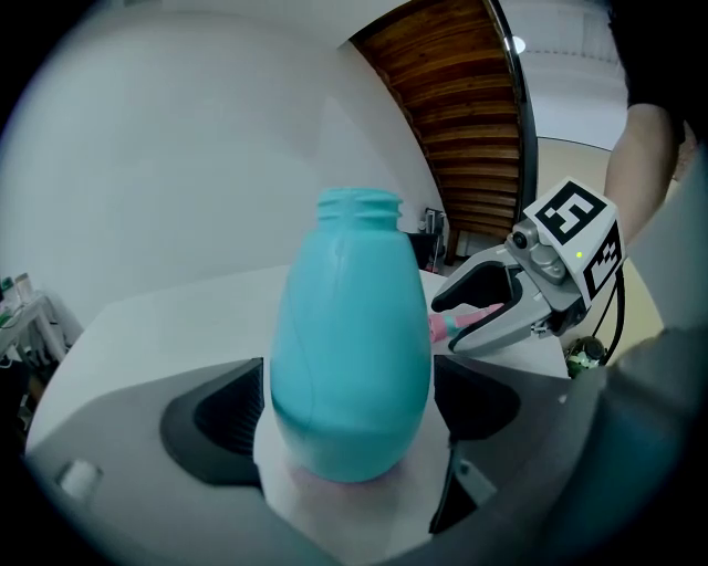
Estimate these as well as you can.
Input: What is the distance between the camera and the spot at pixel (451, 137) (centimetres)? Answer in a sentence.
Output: Relative to the camera, the spot at pixel (451, 137) sits at a depth of 138.2 cm.
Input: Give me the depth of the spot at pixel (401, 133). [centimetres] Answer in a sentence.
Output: From the lens, the spot at pixel (401, 133) is about 144.3 cm away.
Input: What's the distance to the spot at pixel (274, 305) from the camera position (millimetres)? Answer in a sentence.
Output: The distance from the camera to the spot at pixel (274, 305) is 262 mm.
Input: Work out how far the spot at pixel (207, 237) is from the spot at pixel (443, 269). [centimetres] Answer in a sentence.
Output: The straight-line distance between the spot at pixel (207, 237) and the spot at pixel (443, 269) is 305.5 cm.
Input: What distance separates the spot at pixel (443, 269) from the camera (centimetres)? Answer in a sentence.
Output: In this image, the depth of the spot at pixel (443, 269) is roughly 267.6 cm.
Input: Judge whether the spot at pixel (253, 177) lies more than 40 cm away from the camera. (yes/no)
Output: yes
